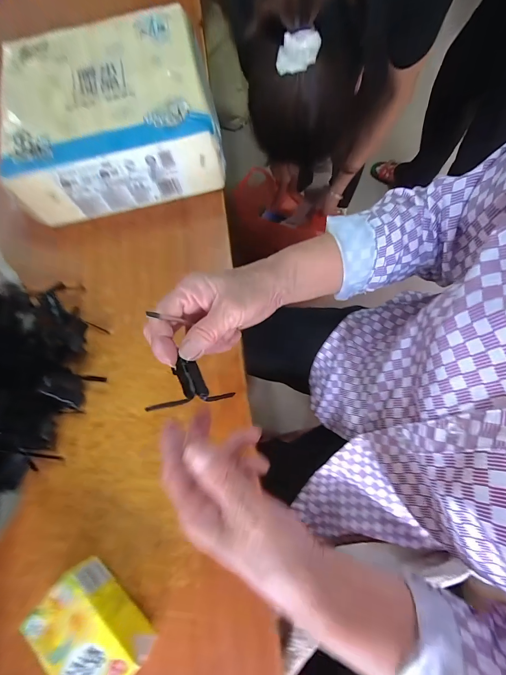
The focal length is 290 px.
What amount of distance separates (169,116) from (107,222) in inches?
6.72

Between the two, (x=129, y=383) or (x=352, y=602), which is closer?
(x=352, y=602)

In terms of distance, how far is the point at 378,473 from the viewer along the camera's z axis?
335 millimetres

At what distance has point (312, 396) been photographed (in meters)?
0.481

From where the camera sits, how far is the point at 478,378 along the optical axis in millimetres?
195

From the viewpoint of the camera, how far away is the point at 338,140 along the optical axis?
1.655ft

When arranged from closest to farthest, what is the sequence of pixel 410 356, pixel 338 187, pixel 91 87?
pixel 410 356 → pixel 91 87 → pixel 338 187

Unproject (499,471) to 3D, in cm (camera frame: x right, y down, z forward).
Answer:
(15.4, 8.5, 16.5)

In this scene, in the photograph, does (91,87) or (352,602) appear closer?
(352,602)

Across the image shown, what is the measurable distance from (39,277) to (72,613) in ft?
1.369

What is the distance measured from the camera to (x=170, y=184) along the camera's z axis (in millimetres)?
448

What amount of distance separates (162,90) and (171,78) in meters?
0.021

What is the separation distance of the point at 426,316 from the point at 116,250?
424 millimetres

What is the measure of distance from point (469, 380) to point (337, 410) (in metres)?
0.247

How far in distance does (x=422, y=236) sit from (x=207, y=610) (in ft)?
1.549

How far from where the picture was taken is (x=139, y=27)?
0.481 meters

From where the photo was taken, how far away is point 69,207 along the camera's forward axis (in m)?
0.446

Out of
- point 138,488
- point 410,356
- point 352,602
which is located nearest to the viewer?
point 352,602

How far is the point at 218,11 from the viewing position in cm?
117.7

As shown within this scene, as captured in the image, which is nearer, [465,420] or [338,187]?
[465,420]

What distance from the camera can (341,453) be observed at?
0.359 meters

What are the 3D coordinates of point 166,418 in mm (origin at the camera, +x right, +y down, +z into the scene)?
(-109, 106, 356)

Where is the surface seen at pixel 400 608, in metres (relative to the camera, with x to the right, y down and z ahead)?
(0.111, 0.206, 0.192)
